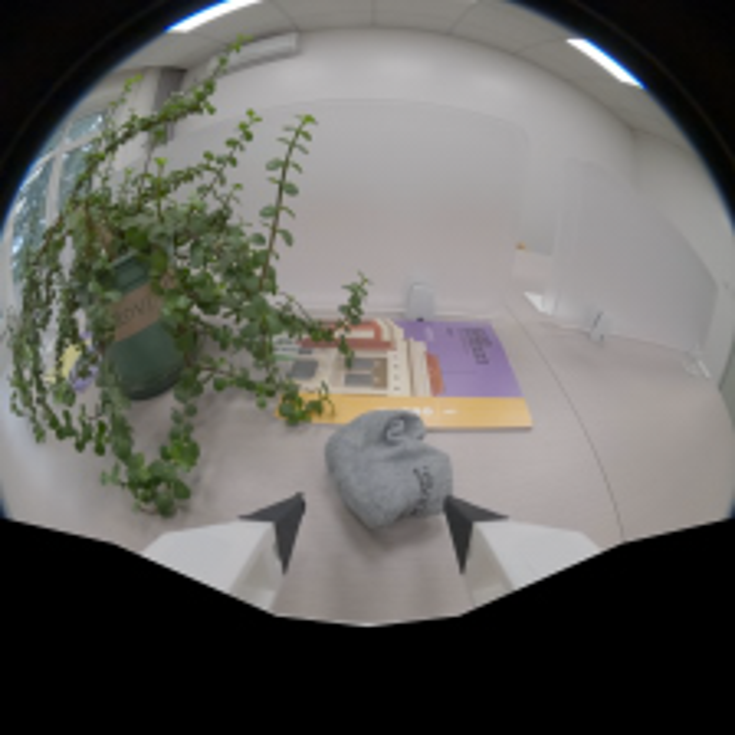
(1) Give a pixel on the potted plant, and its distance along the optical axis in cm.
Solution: (155, 303), 23 centimetres
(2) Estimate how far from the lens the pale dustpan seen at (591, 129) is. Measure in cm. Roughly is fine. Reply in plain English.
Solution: No pale dustpan in view, so I can't say.
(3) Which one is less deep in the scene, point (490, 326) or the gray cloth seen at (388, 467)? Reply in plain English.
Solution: From the camera's viewpoint, the closer of point (490, 326) and the gray cloth seen at (388, 467) is the gray cloth seen at (388, 467).
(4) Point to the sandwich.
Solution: I don't see any sandwich in this image.
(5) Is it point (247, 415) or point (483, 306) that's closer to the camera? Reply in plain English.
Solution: Checking point (247, 415) against point (483, 306), the one with less depth is point (247, 415).
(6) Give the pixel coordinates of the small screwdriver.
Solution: I can't spot any small screwdriver.
